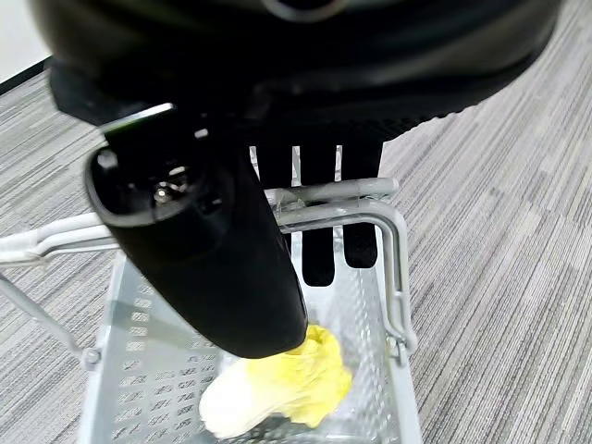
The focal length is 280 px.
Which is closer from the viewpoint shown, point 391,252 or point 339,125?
point 339,125

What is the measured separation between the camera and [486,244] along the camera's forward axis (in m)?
0.703

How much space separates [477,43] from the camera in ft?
0.161

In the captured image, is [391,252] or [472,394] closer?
[391,252]

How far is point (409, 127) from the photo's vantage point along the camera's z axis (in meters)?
0.071

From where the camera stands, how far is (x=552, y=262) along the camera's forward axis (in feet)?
2.140

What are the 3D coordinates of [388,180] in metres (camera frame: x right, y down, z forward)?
(0.032, -0.017, 0.096)

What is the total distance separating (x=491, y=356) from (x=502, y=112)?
834mm

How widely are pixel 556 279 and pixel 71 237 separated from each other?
0.866m

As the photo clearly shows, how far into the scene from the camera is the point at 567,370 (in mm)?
531

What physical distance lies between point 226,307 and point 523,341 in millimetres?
731

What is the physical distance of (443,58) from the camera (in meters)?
0.051

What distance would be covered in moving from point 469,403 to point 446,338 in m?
0.121

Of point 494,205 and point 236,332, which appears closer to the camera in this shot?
point 236,332

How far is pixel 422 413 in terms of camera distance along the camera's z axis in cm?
53.3

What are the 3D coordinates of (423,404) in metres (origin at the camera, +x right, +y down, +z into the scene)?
(0.249, 0.337, 0.541)

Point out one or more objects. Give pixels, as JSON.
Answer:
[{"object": "cabbage", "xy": [277, 392]}]

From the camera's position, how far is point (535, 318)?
0.592 m
